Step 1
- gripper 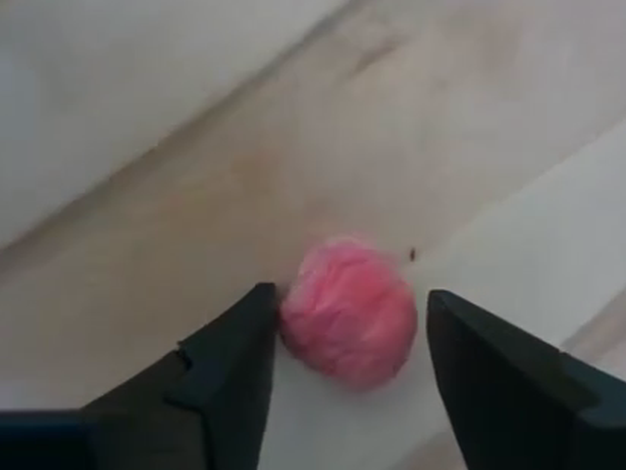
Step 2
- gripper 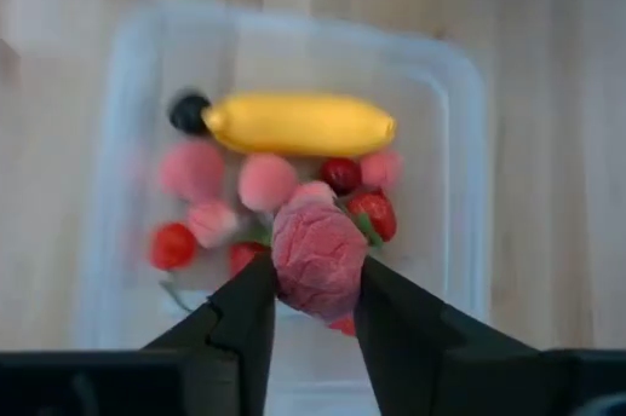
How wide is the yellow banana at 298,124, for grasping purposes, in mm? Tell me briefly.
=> Best guess: 31 millimeters.
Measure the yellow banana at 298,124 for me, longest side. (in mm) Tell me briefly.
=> Approximately 101 millimeters.
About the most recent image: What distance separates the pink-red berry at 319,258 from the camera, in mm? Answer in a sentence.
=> Its depth is about 93 millimeters.
